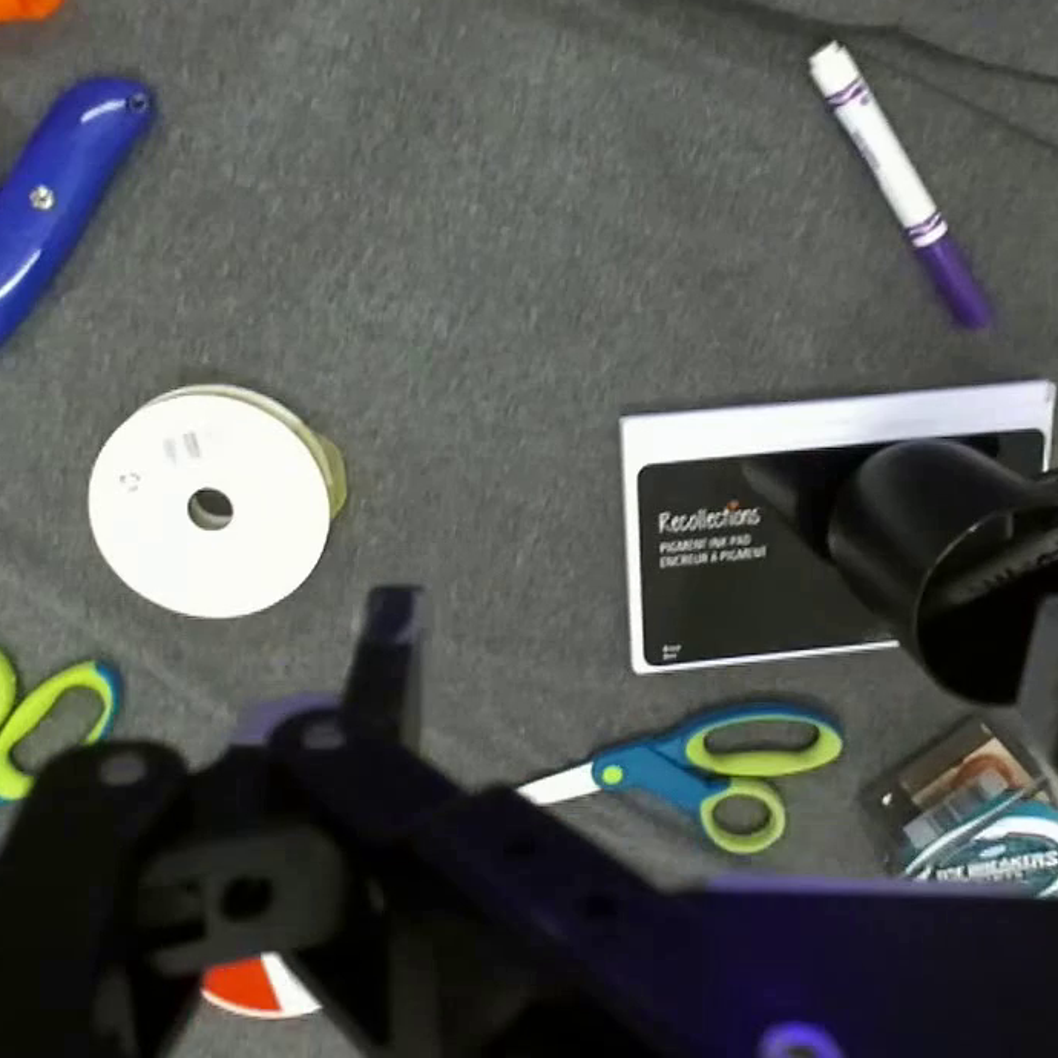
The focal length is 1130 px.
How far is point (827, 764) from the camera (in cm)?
56.8
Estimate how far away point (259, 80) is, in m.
0.444
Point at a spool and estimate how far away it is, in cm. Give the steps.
Position in the image: (220, 477)
Opposite edges: (102, 445), (319, 553)
Span in the image = √((319 - 102)² + (553 - 445)²) = 242 px
Real span ≈ 10.0 cm
Depth = focal length · real span / span in the image = 1130 · 10.0 / 242 = 46.7 cm
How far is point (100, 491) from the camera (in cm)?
47.4
